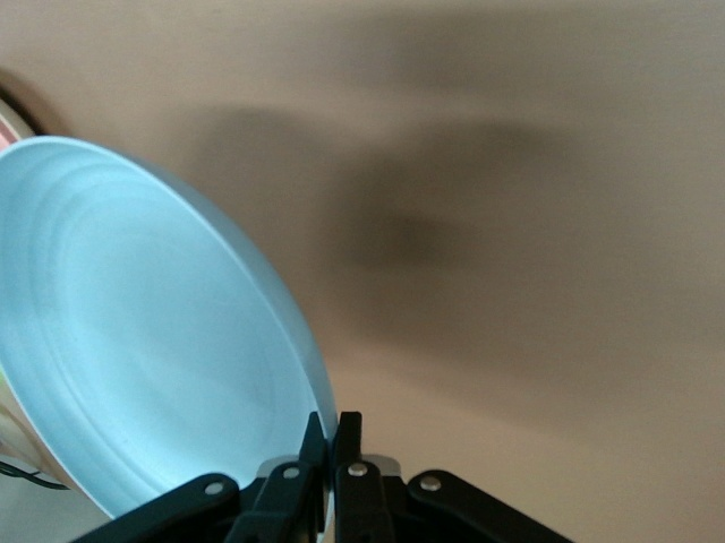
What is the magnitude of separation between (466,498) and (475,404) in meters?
0.223

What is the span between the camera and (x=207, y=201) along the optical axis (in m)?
0.134

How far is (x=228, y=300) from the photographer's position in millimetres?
159

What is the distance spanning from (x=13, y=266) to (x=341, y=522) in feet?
0.545

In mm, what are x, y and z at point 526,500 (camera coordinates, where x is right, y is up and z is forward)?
(126, -178, 340)

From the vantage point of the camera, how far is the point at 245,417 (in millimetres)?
182

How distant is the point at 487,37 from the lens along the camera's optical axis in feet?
0.659

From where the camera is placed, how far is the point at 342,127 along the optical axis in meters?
0.253

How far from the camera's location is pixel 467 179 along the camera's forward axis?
0.237 metres

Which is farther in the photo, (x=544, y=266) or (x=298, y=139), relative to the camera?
(x=298, y=139)

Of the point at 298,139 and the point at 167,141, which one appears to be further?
the point at 167,141

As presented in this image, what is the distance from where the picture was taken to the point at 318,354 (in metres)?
0.142

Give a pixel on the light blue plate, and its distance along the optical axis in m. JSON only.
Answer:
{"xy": [148, 328], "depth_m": 0.180}

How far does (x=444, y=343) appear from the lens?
0.981 ft

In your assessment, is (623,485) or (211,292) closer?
(211,292)

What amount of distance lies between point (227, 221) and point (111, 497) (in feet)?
0.489

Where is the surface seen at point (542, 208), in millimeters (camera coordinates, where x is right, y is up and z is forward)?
(92, 34, 228)

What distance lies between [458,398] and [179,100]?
0.284 meters
